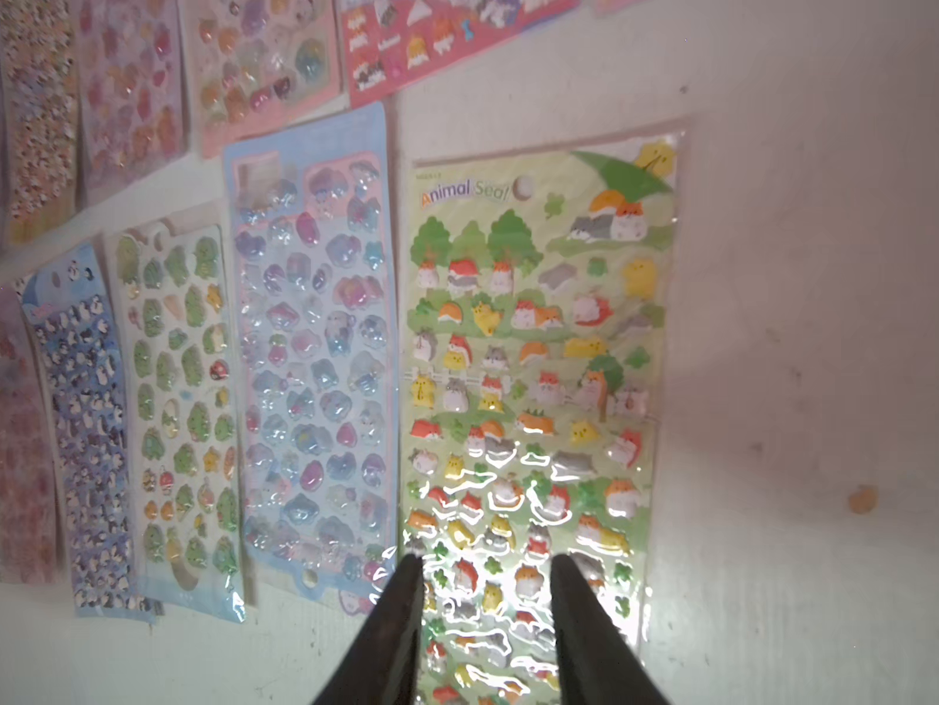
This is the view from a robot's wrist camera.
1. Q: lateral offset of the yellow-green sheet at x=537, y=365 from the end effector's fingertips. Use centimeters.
Right by 1.8cm
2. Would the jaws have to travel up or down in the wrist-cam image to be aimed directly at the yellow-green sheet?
Up
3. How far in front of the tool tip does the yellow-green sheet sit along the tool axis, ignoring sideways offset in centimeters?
6.2cm
